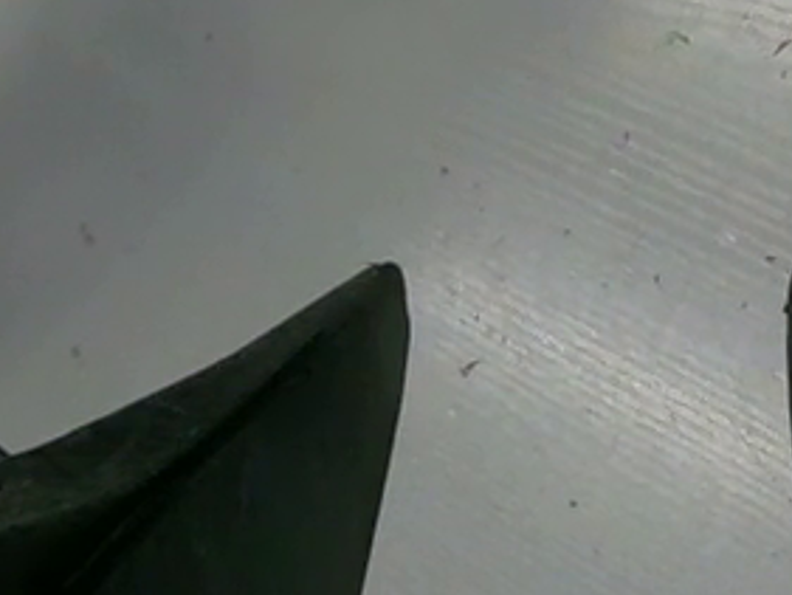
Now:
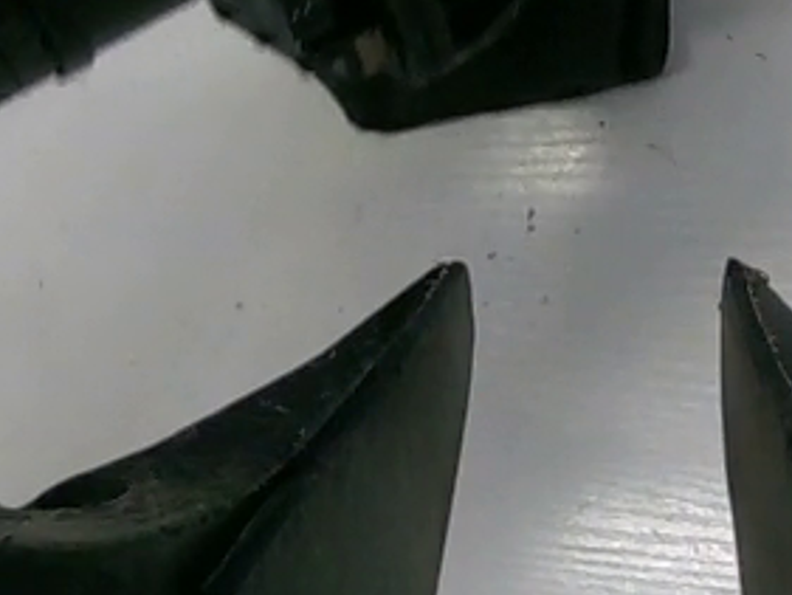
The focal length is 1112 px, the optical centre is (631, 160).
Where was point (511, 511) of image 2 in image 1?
[695, 519]
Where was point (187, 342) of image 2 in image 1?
[371, 178]
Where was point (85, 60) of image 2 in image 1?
moved
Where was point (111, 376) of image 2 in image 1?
[268, 171]
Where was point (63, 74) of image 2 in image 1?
moved
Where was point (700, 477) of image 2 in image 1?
out of view
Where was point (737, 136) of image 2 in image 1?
out of view
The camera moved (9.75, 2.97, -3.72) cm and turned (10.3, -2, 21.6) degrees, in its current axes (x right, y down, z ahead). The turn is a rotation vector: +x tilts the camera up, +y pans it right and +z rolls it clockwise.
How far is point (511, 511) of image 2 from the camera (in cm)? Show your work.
Same point in image 1: (695, 519)
Lens distortion: small
Without the rotation = (695, 519) rotated by (-10.3, 2, -21.6) degrees = (917, 691)
Disparity in x = 917 - 511 = 406 px
Pixels from centre = 917 - 631 = 286 px
Depth = (focal length * move right - pixels from centre * move ahead) / disparity = (1112 * 9.75 - 286 * (-3.72)) / 406 = (10842 - (-1063.92)) / 406 = 11905.92 / 406 = 29.3 cm
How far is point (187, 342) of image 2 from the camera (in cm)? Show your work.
Same point in image 1: (371, 178)
Lens distortion: small
Without the rotation = (371, 178) rotated by (-10.3, 2, -21.6) degrees = (468, 465)
Disparity in x = 468 - 187 = 281 px
Pixels from centre = 468 - 631 = -163 px
Depth = (focal length * move right - pixels from centre * move ahead) / disparity = (1112 * 9.75 - (-163) * (-3.72)) / 281 = (10842 - 606.36) / 281 = 10235.64 / 281 = 36.4 cm
